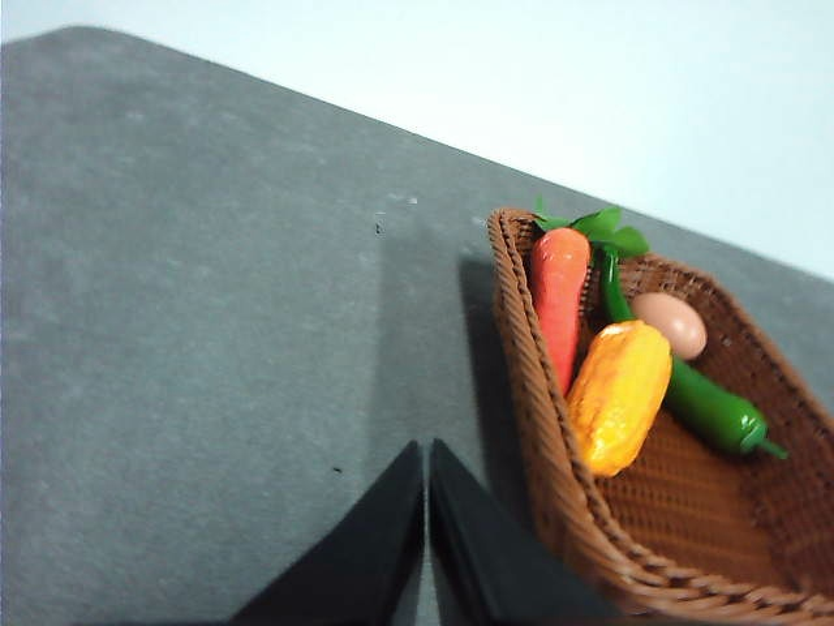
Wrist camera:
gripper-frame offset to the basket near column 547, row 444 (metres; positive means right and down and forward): 0.047, 0.060, 0.097
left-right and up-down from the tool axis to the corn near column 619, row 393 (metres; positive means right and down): 0.094, 0.069
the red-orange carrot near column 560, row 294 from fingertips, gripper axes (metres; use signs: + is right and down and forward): 0.083, 0.047, 0.246
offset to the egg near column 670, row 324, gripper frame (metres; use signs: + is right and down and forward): 0.169, 0.081, 0.281
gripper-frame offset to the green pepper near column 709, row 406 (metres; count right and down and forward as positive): 0.167, 0.105, 0.208
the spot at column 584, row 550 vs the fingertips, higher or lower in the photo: lower
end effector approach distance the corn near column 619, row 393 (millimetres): 156
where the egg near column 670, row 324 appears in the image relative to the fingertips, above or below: above
